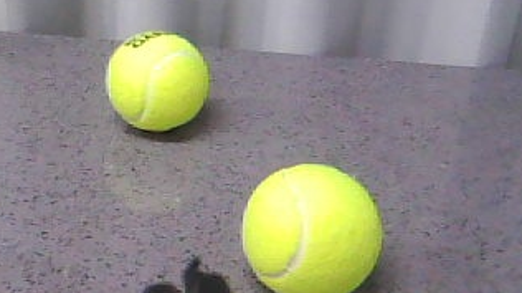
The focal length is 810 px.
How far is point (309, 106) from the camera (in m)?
0.59
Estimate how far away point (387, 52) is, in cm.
70.1
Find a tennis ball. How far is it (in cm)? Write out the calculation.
Pixel: (311, 219)
Opposite edges: (243, 233), (382, 233)
Apparent size = 382 - 243 = 139 px
Physical size ~ 6.5 cm
Depth = focal length * physical size / apparent size = 810 * 6.5 / 139 = 37.9 cm
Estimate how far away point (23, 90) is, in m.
0.59
